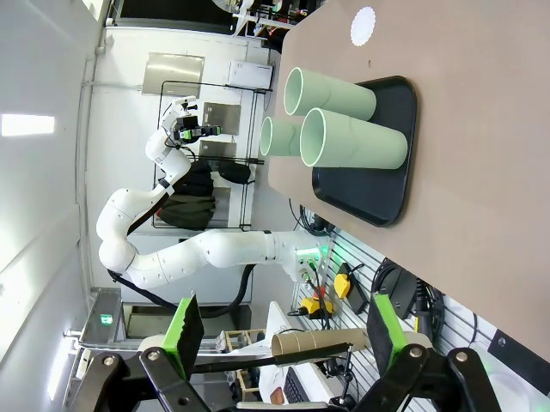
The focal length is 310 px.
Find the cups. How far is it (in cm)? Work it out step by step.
Location: (351, 140)
Edges: (351, 168), (355, 118)
Size in the image = sqrt((355 - 351)**2 + (168 - 118)**2) = 50 px
Physical size ~ 7.5 cm
Depth = focal length * physical size / size in the image = 310 * 7.5 / 50 = 46.5 cm
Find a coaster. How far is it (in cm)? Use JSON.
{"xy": [364, 26], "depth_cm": 56.1}
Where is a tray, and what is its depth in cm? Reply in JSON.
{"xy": [379, 197], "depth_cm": 54.3}
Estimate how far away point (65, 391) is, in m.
2.851
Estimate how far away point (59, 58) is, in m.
2.626
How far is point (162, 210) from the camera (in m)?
3.956
